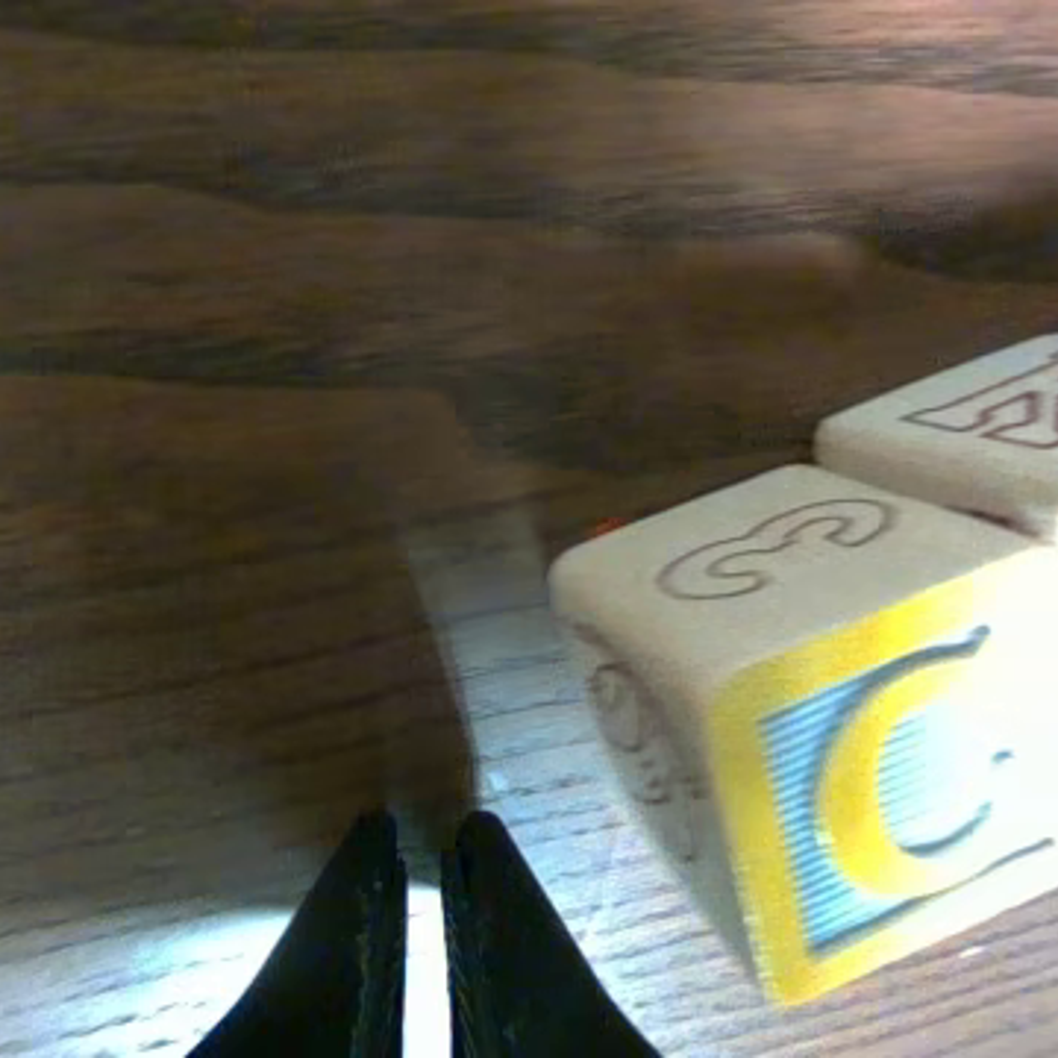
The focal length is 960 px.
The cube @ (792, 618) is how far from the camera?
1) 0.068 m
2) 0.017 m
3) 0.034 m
1) 0.068 m
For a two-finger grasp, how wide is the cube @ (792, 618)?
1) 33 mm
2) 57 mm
1) 33 mm
